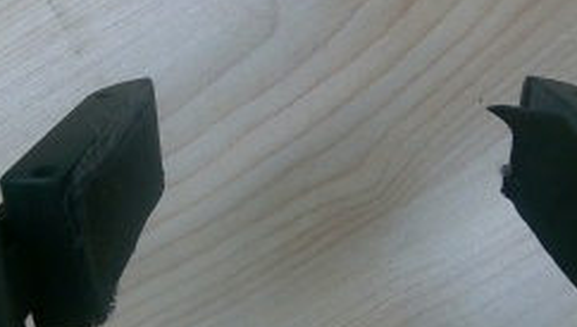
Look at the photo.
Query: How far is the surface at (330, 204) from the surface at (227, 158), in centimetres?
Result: About 3.7 centimetres.
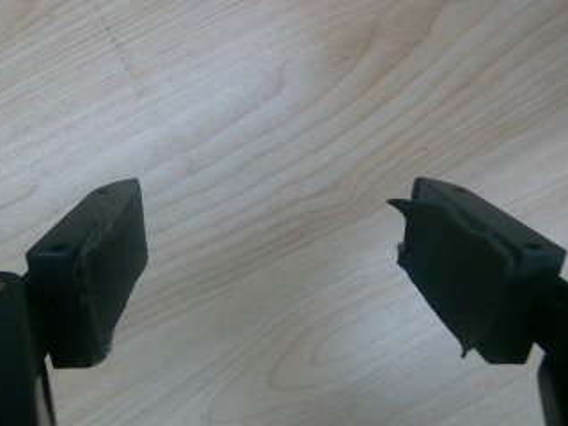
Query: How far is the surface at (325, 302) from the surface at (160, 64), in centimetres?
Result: About 13.9 centimetres.
